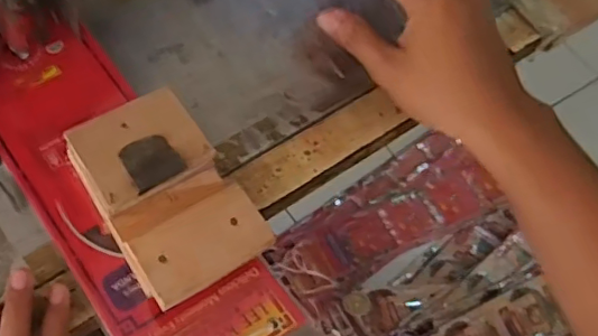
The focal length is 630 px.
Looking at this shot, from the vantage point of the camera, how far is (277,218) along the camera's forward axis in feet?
4.61

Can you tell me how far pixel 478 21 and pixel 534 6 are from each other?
0.471 ft

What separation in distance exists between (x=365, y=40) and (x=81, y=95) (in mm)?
201

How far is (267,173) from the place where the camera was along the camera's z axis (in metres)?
0.44

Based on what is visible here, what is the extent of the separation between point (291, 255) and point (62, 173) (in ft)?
3.06

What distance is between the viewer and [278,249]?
132.8 cm

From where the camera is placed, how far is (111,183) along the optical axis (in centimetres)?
36.3

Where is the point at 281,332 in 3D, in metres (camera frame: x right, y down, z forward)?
(-0.012, 0.099, 0.378)

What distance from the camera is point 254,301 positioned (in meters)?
0.39

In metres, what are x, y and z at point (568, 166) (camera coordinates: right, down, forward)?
(0.162, 0.000, 0.433)

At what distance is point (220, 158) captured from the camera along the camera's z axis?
0.43 meters

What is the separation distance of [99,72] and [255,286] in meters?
0.19

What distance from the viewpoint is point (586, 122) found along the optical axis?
1901 mm

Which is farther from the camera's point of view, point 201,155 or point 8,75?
point 8,75

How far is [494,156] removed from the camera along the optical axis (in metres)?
0.44

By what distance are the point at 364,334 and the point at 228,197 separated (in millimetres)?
965

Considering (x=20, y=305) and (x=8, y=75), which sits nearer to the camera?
(x=20, y=305)

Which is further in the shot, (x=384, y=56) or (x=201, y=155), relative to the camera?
(x=384, y=56)

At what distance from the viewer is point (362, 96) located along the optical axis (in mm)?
485

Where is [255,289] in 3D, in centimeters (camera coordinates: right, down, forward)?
(-2.8, 7.6, 38.7)

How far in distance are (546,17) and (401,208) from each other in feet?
2.99
